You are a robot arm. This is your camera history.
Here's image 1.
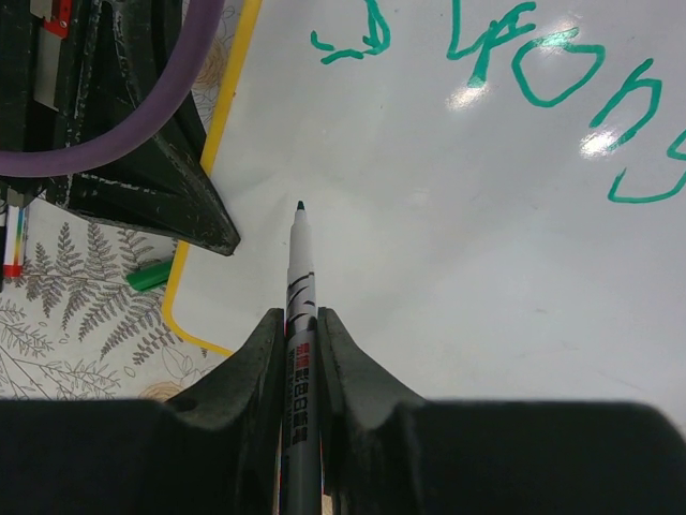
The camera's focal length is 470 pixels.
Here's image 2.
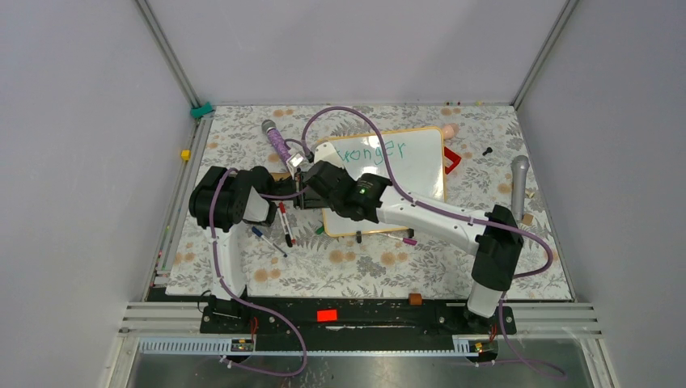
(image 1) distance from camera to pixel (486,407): 3.5 centimetres
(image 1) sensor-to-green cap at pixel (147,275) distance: 29.0 centimetres
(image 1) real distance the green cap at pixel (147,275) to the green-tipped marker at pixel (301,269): 17.5 centimetres
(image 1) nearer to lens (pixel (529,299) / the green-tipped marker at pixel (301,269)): the green-tipped marker at pixel (301,269)
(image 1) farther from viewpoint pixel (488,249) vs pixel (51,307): pixel (51,307)
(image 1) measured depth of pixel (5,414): 3.2 centimetres
